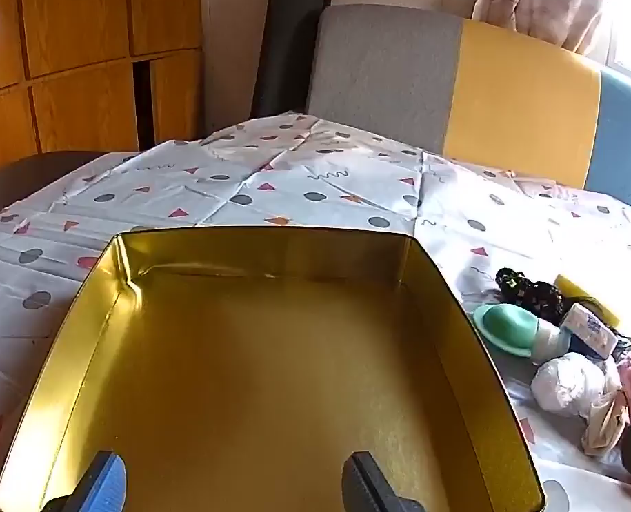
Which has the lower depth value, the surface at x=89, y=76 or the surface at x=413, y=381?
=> The surface at x=413, y=381.
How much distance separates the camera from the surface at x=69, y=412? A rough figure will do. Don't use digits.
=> Two hundred thirty millimetres.
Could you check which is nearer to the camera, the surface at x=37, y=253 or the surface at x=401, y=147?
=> The surface at x=37, y=253.
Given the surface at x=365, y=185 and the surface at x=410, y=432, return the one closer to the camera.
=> The surface at x=410, y=432.
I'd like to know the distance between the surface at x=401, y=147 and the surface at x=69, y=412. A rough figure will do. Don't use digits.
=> Seven hundred eighty-one millimetres.
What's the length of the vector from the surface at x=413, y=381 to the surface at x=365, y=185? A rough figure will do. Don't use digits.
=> Three hundred eighty-nine millimetres.
